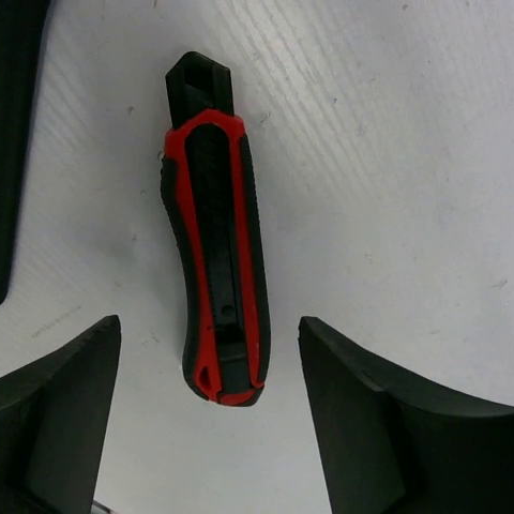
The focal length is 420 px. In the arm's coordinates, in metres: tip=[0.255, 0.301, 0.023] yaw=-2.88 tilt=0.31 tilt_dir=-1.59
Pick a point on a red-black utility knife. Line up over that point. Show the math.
Red-black utility knife: at (207, 174)
Where the gripper would land: (204, 293)
Error right in the picture: about 0.002 m
Error up in the picture: about 0.049 m
Picture right, in the arm's axes = (cos(yaw), sin(yaw)) = (cos(-2.88), sin(-2.88)) = (-0.966, -0.259)
Picture up, in the arm's axes = (-sin(yaw), cos(yaw)) = (0.259, -0.966)
Move = error right * picture right + error up * picture up = 0.002 * (-0.966, -0.259) + 0.049 * (0.259, -0.966) = (0.011, -0.048) m
New position = tip + move = (0.255, 0.301) + (0.011, -0.048) = (0.266, 0.253) m
Length of the move = sqrt(0.011^2 + (-0.048)^2) = 0.049 m
Lined up before the move (within 0.02 m)? 0.049 >= 0.02, so no
